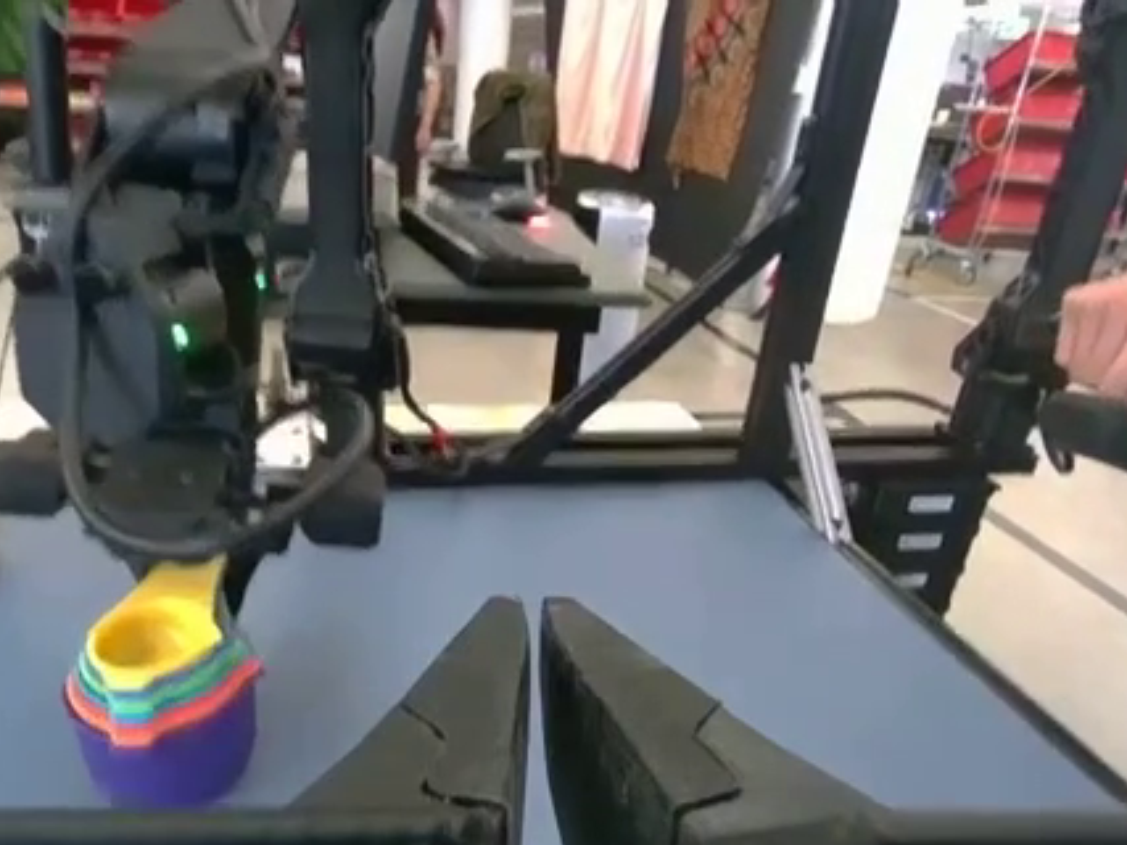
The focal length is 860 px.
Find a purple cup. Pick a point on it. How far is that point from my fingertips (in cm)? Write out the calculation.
Where the fingertips would meet: at (535, 632), depth ~ 11.0 cm
Purple cup: at (175, 775), depth ~ 37.9 cm
Ahead = object depth - fingertip depth = 37.9 - 11.0 = 26.9 cm
Right of the fingertips ~ -13.5 cm
Down from the fingertips ~ 11.1 cm
Distance = sqrt(ahead**2 + right**2 + down**2) = sqrt(26.9**2 + (-13.5)**2 + 11.1**2) = 32.1 cm
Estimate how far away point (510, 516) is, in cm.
65.9
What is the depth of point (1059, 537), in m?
2.518
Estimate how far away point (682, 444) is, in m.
0.762
